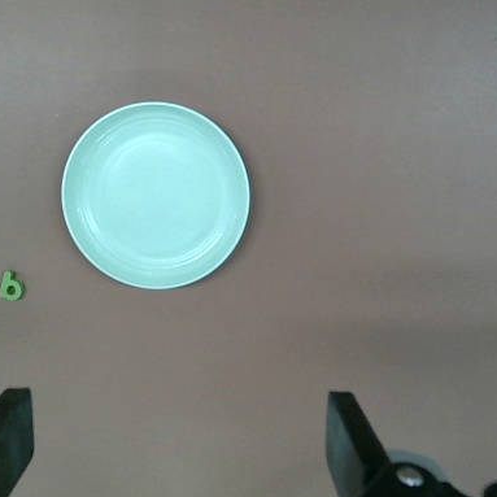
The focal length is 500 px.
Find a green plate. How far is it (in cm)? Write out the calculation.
Position in the image: (156, 196)
Endpoints: (61, 195), (251, 195)
Span in pixels = 251 − 61 = 190 px
Actual span ≈ 20.1 cm
Distance = focal length × actual span ÷ span in pixels = 500 × 20.1 ÷ 190 = 52.9 cm
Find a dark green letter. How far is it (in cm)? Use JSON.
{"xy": [11, 284], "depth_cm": 57.2}
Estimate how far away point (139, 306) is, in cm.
57.5
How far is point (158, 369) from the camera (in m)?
0.585
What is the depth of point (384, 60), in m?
0.525
